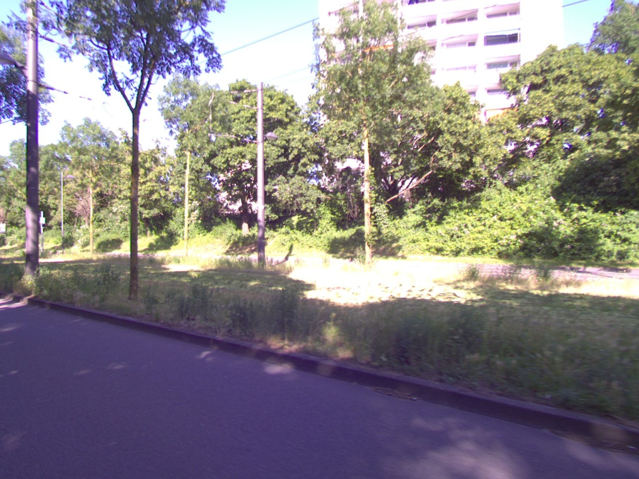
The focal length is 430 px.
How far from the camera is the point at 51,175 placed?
32.3 meters

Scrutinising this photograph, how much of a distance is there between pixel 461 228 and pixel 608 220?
658 cm

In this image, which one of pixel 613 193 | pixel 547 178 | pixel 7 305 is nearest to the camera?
pixel 7 305

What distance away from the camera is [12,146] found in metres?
32.3

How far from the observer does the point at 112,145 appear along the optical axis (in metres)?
28.0

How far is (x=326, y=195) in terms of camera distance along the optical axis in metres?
35.0

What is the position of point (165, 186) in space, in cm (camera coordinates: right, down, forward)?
(-1648, -550, 4483)

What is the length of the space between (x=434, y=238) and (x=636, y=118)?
10471 millimetres

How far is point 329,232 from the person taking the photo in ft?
102

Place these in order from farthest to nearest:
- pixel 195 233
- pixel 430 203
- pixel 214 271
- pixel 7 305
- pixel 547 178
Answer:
pixel 195 233 > pixel 430 203 > pixel 547 178 > pixel 214 271 > pixel 7 305

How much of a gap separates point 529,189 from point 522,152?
435 cm

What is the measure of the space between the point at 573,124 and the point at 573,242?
10.9m

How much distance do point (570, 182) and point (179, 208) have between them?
35418mm

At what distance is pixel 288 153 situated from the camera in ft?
110

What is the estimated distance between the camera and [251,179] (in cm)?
3253

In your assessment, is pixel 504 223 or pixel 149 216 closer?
pixel 504 223

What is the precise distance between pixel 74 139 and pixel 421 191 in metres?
25.8

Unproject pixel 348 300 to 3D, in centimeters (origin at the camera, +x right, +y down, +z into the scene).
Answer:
(55, 118, 878)

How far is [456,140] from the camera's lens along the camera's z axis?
2279 cm

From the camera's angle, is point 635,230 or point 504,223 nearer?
point 635,230

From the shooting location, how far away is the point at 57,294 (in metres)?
9.06

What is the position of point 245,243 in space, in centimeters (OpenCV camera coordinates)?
(-592, 30, 3406)

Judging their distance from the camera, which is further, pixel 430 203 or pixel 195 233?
pixel 195 233
